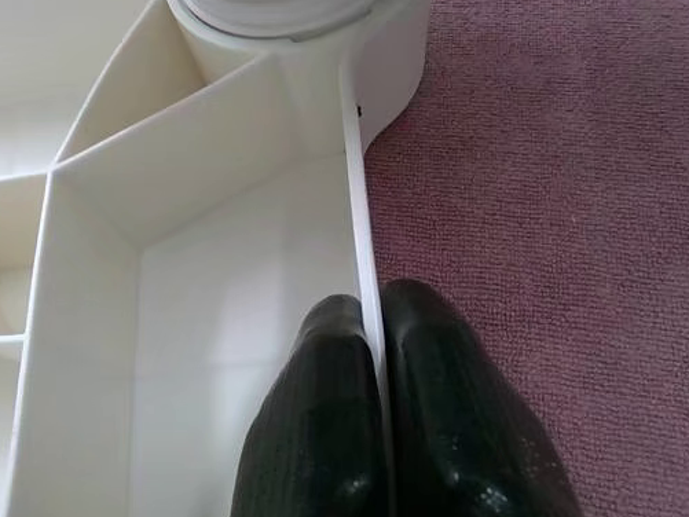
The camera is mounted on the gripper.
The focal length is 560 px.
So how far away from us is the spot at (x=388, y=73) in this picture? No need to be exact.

0.13 meters

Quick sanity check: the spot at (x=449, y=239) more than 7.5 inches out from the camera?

no

